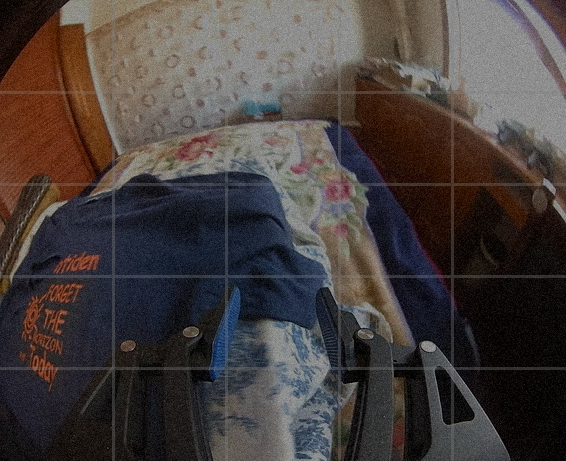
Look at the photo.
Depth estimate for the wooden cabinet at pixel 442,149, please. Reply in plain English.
In this image, the depth of the wooden cabinet at pixel 442,149 is roughly 31.0 inches.

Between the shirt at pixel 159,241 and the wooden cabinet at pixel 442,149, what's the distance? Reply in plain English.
Measured in 3D, the distance from the shirt at pixel 159,241 to the wooden cabinet at pixel 442,149 is 46.9 inches.

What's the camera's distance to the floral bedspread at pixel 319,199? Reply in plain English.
Looking through the camera, the floral bedspread at pixel 319,199 is about 26.1 inches away.

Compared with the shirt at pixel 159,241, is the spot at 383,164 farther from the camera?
yep

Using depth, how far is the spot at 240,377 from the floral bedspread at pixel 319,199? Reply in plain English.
As the crow flies, the spot at 240,377 to the floral bedspread at pixel 319,199 is 23.8 inches.

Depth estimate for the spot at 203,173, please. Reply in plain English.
The photo places the spot at 203,173 at a depth of 11.5 inches.

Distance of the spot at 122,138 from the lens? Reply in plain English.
The estimated depth of the spot at 122,138 from the camera is 66.1 inches.

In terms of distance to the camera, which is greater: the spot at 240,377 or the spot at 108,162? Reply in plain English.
Of the spot at 240,377 and the spot at 108,162, the camera is farther from the spot at 108,162.

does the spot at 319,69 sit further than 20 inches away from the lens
yep

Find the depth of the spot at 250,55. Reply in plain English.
From where the picture was taken, the spot at 250,55 is about 53.1 inches away.

